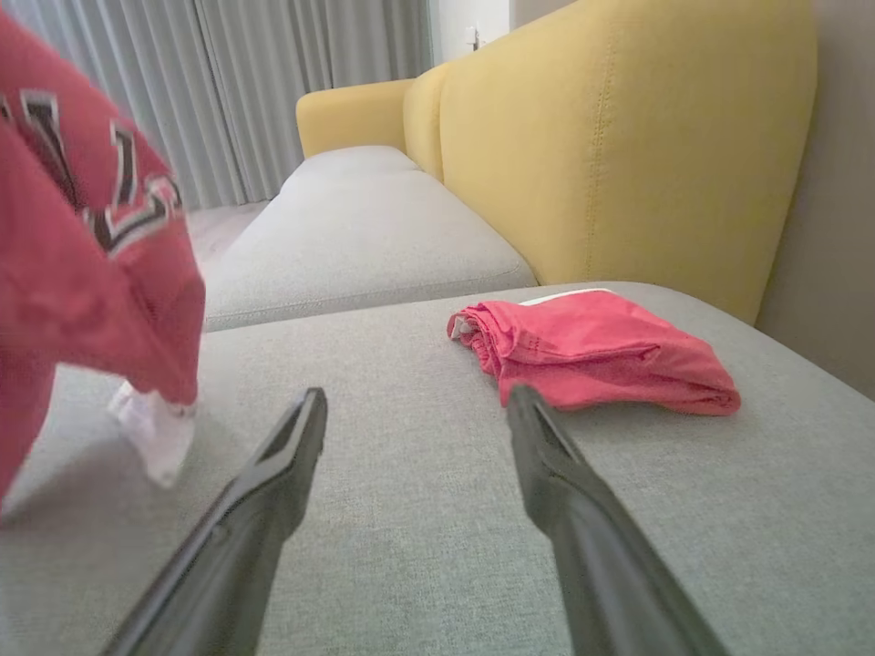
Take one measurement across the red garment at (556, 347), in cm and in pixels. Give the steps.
Actual span ≈ 16.3 cm
Edges: (465, 344), (714, 354)
Span in pixels = √((714 − 465)² + (354 − 344)²) = 249 px
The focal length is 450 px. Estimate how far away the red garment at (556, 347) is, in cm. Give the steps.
Distance from the camera = focal length × actual span / span in pixels = 450 × 16.3 / 249 = 29.5 cm
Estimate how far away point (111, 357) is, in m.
0.191
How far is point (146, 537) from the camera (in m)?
0.236
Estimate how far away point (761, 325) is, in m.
0.672
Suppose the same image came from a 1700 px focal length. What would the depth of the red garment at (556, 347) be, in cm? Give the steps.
Distance from the camera = focal length × actual span / span in pixels = 1700 × 16.3 / 249 = 111.3 cm
